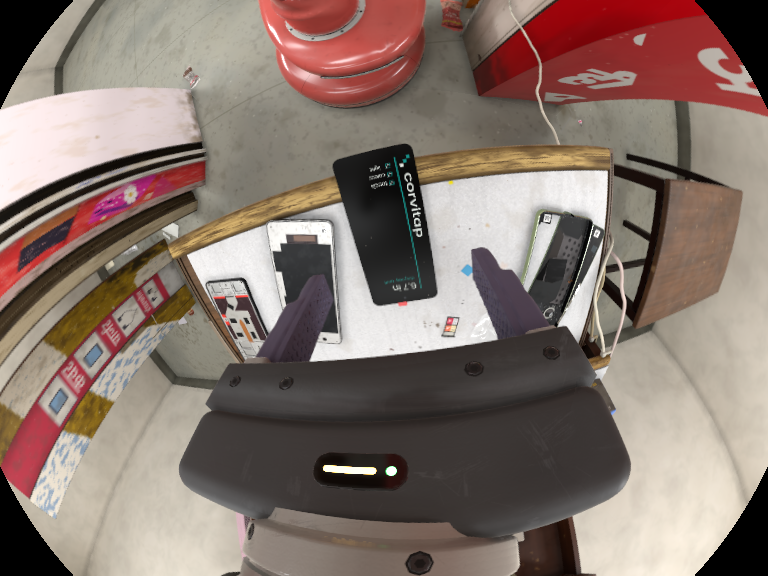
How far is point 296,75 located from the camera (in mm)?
548

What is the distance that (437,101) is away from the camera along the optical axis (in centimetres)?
70.8

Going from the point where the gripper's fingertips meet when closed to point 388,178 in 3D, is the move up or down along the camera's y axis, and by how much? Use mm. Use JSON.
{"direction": "up", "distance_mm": 88}

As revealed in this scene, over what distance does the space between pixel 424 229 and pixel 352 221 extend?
68 millimetres

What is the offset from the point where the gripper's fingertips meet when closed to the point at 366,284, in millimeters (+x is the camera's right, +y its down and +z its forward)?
(-27, 4, 121)

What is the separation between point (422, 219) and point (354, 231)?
6.5 cm

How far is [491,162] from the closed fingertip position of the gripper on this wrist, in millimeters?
143

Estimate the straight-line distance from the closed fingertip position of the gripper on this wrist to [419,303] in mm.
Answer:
136

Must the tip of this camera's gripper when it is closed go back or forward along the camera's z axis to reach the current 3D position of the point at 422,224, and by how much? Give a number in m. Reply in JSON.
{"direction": "forward", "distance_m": 0.079}

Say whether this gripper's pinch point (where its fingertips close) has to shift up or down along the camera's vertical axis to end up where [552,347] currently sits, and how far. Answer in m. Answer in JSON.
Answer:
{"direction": "down", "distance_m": 0.023}

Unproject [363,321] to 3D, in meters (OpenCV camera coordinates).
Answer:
(-0.024, 0.040, 0.301)

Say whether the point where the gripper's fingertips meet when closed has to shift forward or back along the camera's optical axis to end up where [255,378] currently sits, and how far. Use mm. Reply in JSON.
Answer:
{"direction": "back", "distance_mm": 84}

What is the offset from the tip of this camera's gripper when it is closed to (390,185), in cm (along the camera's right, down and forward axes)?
(-0.3, -8.3, 6.1)

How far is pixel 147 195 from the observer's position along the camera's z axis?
573mm

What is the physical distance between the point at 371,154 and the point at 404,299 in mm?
154

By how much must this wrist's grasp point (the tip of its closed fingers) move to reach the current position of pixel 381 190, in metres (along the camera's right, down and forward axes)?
(-0.011, -0.079, 0.064)

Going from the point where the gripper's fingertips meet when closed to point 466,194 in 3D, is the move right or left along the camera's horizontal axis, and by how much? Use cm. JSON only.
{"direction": "right", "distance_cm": 6.7}

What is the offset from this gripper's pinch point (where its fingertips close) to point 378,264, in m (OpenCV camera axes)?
(-0.014, -0.016, 0.104)

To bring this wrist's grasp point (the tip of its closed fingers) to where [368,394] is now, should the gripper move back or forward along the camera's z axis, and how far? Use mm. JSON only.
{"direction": "back", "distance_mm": 95}

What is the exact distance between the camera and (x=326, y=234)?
0.238 meters
